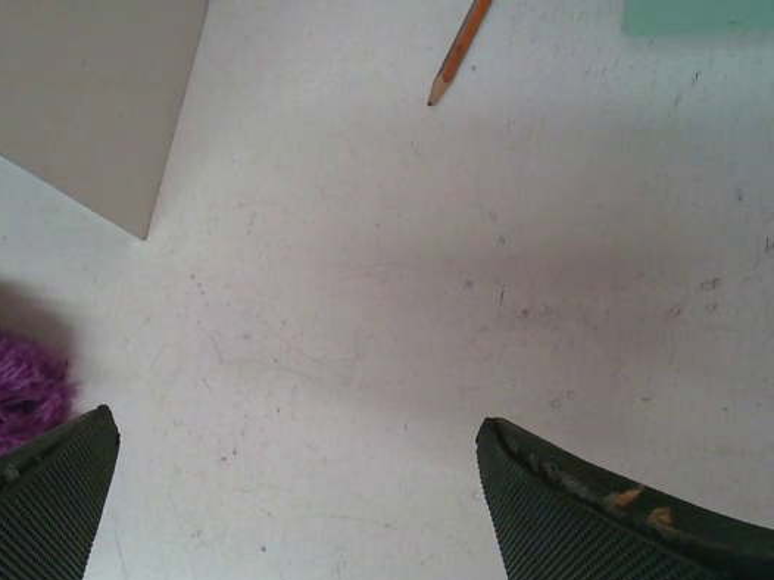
(1) Which way is the pencil at (458,52), left or right of the gripper jaws?
Solution: right
(2) how far forward along the tool axis is the pencil at (458,52) relative to the finger tips
A rough figure will do.
Solution: 191 millimetres
